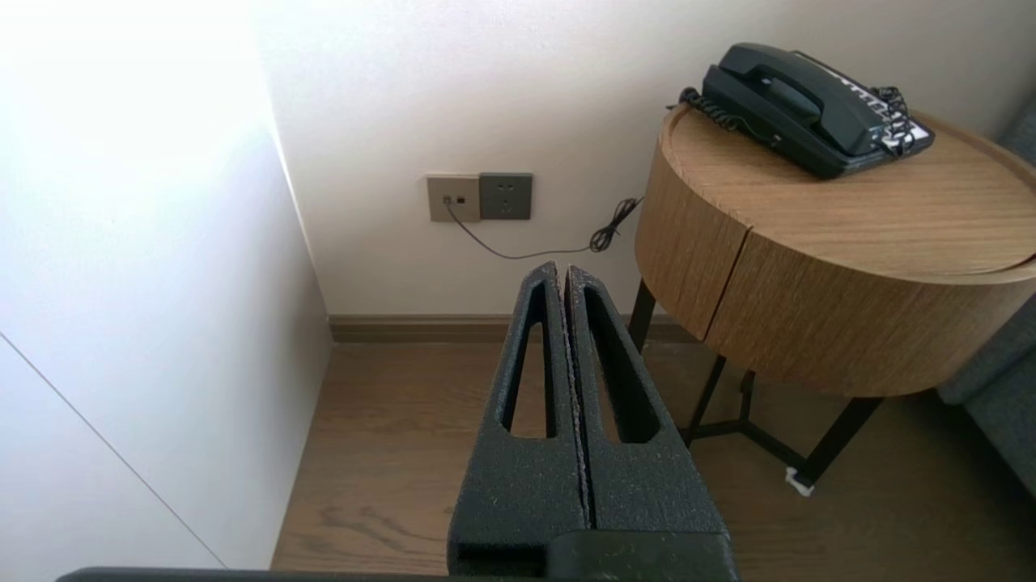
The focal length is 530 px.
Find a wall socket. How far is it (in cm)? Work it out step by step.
Location: (505, 188)
Edges: (479, 196), (531, 196)
Apparent size = 531 − 479 = 52 px
Physical size ≈ 9.0 cm
Distance from the camera = focal length × physical size / apparent size = 530 × 9.0 / 52 = 91.7 cm
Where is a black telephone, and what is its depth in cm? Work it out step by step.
Location: (839, 126)
Edges: (706, 75), (915, 154)
Apparent size = √((915 − 706)² + (154 − 75)²) = 223 px
Physical size ≈ 24.2 cm
Distance from the camera = focal length × physical size / apparent size = 530 × 24.2 / 223 = 57.5 cm
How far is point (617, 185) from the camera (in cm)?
91.3
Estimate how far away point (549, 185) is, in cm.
91.1
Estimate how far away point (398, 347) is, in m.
1.136
